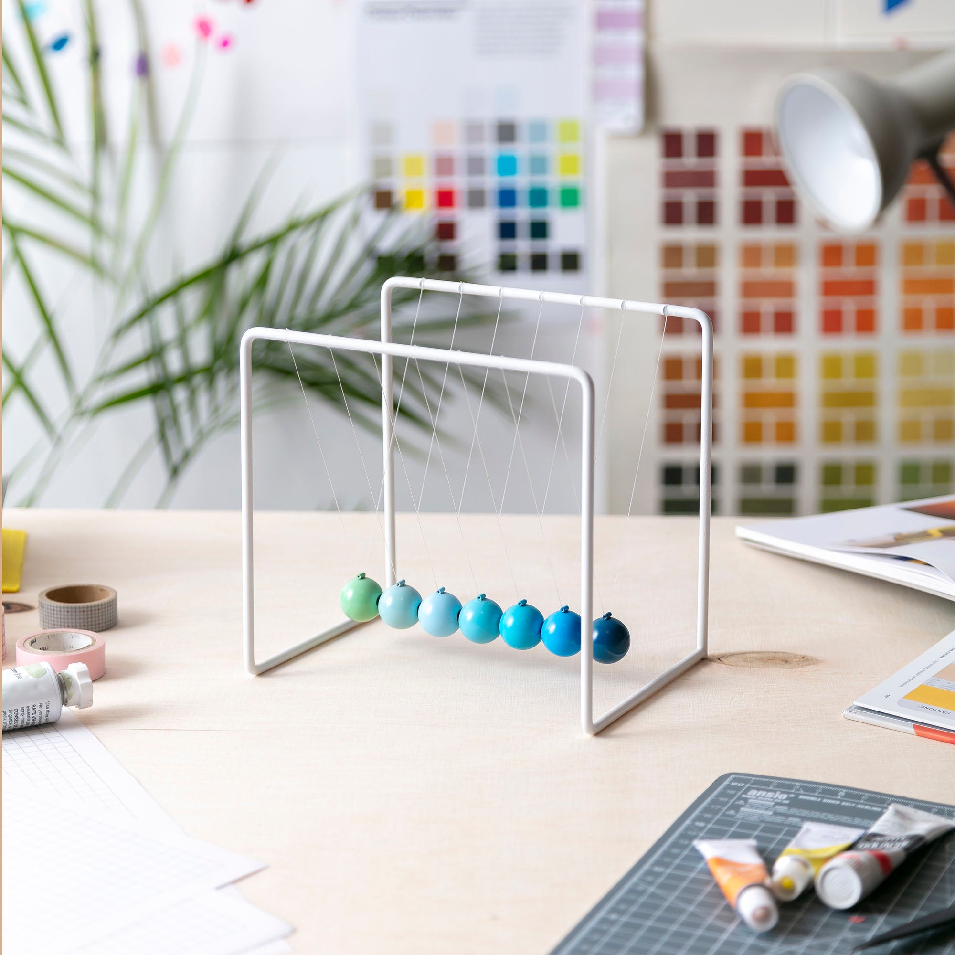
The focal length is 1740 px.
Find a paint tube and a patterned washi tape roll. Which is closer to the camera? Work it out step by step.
Paint tube: at (808, 856), depth ~ 74.8 cm
Patterned washi tape roll: at (64, 650), depth ~ 98.6 cm
Comparison: 74.8 < 98.6
Answer: paint tube
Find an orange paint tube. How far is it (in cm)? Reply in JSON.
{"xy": [742, 879], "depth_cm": 73.3}
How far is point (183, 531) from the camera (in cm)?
123.0
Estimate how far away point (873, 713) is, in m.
0.897
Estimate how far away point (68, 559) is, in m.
1.173
